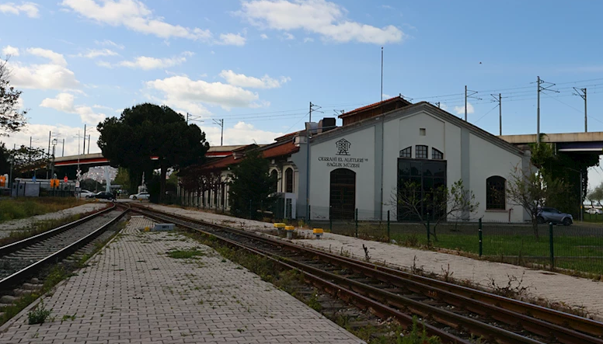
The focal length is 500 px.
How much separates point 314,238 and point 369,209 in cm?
1631

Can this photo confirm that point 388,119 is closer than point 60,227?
No

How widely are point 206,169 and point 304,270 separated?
4552 cm

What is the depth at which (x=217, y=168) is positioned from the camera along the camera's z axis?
170 ft

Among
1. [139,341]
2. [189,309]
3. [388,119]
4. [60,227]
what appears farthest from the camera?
[388,119]

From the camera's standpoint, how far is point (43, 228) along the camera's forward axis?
72.4 feet

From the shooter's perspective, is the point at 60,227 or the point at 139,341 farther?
the point at 60,227

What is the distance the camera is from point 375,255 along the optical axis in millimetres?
16488

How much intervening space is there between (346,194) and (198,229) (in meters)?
15.5

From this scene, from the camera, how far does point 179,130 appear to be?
2572 inches

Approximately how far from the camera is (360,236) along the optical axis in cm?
2388

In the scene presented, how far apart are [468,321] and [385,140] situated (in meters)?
32.6

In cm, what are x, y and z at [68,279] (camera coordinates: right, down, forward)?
(-478, 222, 1024)

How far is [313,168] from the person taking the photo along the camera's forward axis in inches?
1443

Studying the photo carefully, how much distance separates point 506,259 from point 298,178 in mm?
22091

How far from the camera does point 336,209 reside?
36.9m

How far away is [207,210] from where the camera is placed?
169ft

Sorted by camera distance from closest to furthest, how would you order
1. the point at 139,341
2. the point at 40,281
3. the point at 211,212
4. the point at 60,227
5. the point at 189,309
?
1. the point at 139,341
2. the point at 189,309
3. the point at 40,281
4. the point at 60,227
5. the point at 211,212

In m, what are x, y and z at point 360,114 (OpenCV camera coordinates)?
(5.33, -5.23, 45.20)

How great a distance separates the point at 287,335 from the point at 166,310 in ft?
7.56

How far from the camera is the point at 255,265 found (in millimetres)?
12854

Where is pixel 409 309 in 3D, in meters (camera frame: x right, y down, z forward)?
(1.81, 2.32, 8.37)
